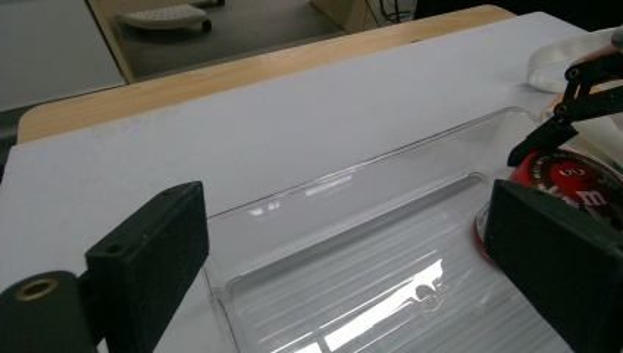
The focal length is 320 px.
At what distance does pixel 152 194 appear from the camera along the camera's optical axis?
27.7 cm

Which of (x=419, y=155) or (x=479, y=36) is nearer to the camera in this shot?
(x=419, y=155)

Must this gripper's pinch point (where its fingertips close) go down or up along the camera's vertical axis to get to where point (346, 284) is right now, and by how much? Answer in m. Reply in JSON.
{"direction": "down", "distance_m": 0.070}

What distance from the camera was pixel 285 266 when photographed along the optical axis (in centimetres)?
23.7

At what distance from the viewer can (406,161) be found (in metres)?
0.31

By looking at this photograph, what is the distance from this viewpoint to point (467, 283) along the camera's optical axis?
0.23 m

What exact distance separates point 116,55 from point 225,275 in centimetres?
130.8

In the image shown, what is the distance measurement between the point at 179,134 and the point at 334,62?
0.22 metres

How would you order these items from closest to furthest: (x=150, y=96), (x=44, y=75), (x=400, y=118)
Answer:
1. (x=400, y=118)
2. (x=150, y=96)
3. (x=44, y=75)

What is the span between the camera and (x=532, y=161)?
0.21 m

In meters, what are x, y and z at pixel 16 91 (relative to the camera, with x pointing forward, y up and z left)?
(1.129, 0.301, 1.052)

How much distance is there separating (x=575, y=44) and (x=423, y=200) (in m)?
0.26

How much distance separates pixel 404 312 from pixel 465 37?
445 millimetres

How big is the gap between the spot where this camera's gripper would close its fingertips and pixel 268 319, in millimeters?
139

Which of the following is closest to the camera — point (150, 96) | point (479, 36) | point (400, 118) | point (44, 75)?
point (400, 118)

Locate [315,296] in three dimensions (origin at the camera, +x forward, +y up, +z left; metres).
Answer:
(0.223, -0.084, -0.002)

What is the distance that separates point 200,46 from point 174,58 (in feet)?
0.50

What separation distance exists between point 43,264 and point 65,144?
13.4 centimetres

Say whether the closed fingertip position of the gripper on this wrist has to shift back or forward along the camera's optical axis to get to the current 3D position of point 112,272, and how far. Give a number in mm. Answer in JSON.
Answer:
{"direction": "back", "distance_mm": 54}

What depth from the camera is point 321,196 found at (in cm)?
28.0

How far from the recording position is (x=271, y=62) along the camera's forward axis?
45.7cm

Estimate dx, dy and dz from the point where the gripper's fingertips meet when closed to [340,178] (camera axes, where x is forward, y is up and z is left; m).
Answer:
(0.180, 0.005, -0.016)

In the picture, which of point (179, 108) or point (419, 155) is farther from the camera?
point (179, 108)

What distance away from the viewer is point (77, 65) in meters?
1.15

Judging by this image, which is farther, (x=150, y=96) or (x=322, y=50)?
(x=322, y=50)

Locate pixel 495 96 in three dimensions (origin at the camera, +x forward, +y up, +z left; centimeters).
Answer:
(38.9, 9.8, -22.6)

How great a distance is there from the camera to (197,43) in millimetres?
1626
